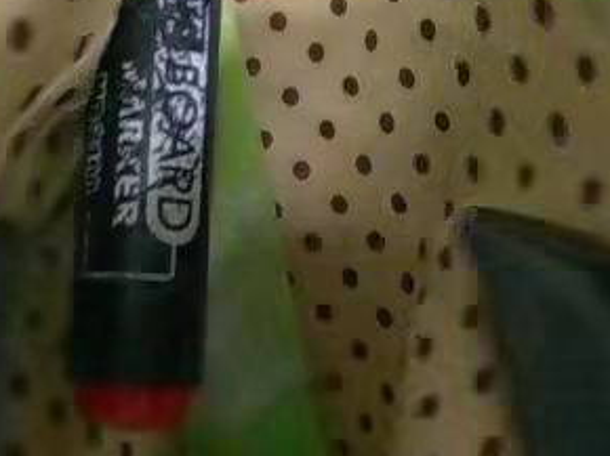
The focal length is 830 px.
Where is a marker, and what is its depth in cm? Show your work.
Pixel: (139, 274)
Edge pixels: (108, 44), (217, 50)
Span in pixels = √((217 − 108)² + (50 − 44)²) = 109 px
Physical span ≈ 1.6 cm
Depth = focal length × physical span ÷ span in pixels = 830 × 1.6 ÷ 109 = 12.2 cm
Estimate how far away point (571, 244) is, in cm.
8.8
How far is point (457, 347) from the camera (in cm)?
10.9
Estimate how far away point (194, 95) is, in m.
0.118
